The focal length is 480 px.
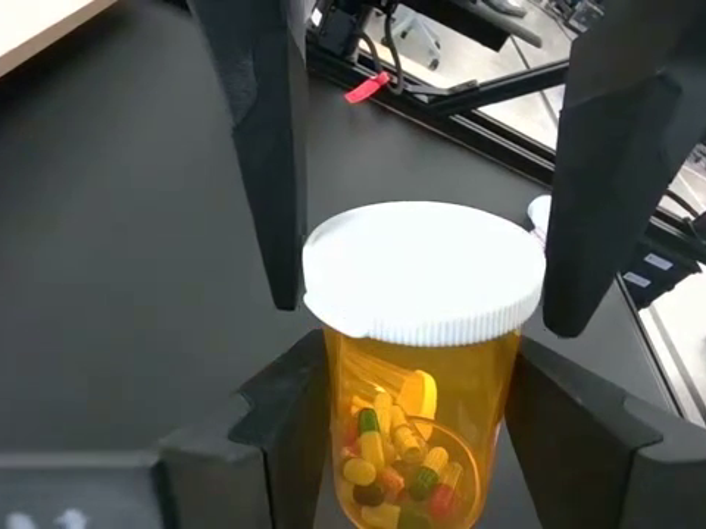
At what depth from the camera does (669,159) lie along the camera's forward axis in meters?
0.085

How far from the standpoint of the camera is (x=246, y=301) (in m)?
0.274

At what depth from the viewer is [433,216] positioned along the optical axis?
0.331 ft

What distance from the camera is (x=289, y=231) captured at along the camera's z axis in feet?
0.296

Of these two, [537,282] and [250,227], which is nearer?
[537,282]

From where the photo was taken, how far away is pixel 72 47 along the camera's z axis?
357mm

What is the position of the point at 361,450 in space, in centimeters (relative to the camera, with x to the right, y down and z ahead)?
(0.2, 3.5, 9.0)

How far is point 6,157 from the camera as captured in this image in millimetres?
269

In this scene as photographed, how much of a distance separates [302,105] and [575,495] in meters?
0.082

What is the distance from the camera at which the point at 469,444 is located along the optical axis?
8.9 centimetres

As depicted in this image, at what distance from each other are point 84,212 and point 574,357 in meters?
0.356

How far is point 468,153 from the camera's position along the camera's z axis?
544 mm

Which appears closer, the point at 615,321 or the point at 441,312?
the point at 441,312

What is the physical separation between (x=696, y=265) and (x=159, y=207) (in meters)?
0.707

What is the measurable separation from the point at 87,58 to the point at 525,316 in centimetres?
39.1

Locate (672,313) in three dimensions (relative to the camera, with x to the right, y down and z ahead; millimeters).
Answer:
(1697, 261, 2434)

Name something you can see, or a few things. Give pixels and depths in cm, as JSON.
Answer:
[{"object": "orange medicine bottle", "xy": [412, 426], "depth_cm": 8.4}]

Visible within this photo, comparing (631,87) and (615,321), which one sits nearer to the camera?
(631,87)
